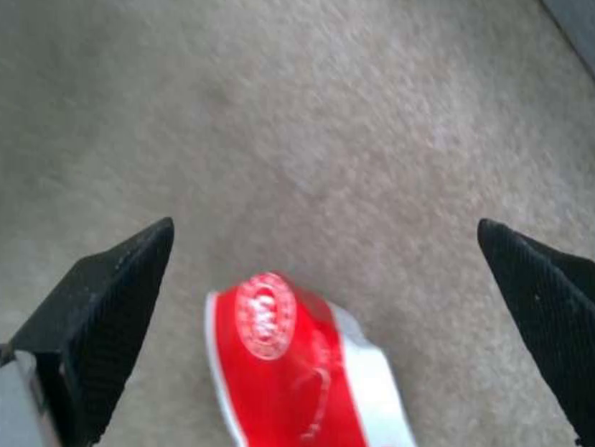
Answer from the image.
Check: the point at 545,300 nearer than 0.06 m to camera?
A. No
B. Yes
A.
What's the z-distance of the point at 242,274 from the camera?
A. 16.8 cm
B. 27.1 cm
B.
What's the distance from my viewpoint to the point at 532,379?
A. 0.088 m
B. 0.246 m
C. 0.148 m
B.
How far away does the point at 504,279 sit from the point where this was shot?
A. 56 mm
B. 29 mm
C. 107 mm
C.
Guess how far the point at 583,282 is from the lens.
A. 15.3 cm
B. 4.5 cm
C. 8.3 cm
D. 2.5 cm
C.
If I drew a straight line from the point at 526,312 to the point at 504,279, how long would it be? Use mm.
11 mm
